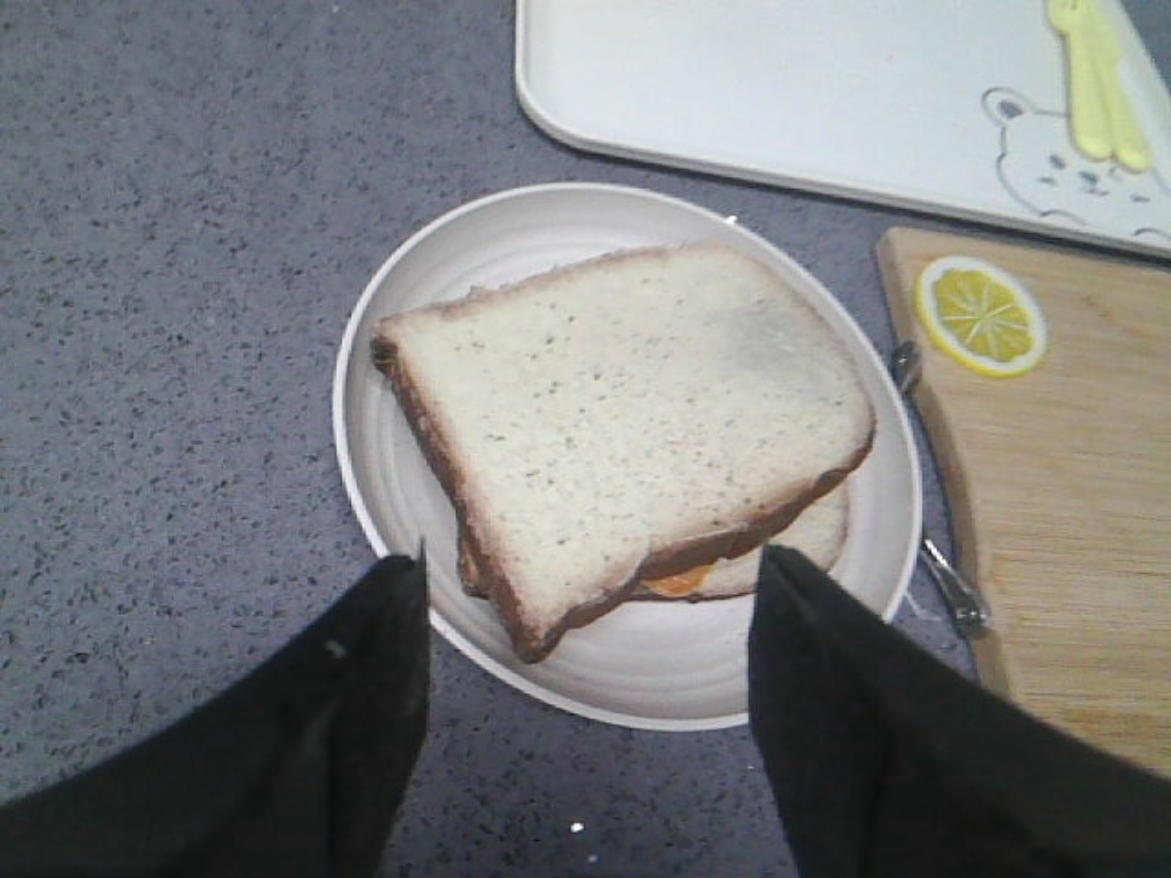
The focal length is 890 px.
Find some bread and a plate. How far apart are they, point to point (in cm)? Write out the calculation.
Bread: pixel (628, 416), depth ≈ 26.5 cm
Plate: pixel (652, 666), depth ≈ 27.6 cm
Gap in the image plane ≈ 7.8 cm
Depth gap = 27.6 - 26.5 = 1.1 cm
Distance = √(gap in the image plane² + depth gap²) = √(7.8² + 1.1²) = 7.9 cm
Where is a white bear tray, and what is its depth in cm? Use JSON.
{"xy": [917, 105], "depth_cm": 46.5}
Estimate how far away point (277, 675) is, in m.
0.08
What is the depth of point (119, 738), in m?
0.23
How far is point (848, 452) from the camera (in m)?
0.27
